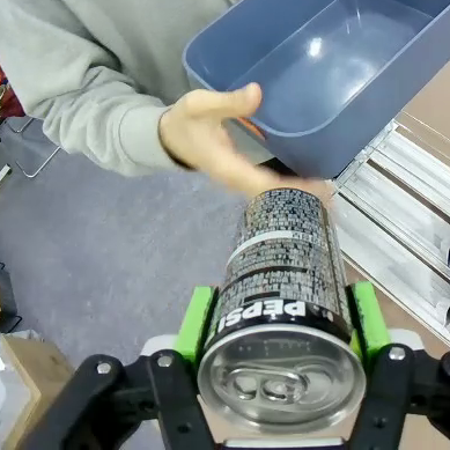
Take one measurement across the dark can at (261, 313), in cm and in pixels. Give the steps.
Physical size ≈ 4.1 cm
Edges: (210, 321), (347, 302)
Apparent size = √((347 - 210)² + (321 - 302)²) = 138 px
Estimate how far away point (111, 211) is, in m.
1.931
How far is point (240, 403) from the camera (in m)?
0.111
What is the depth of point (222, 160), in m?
0.340
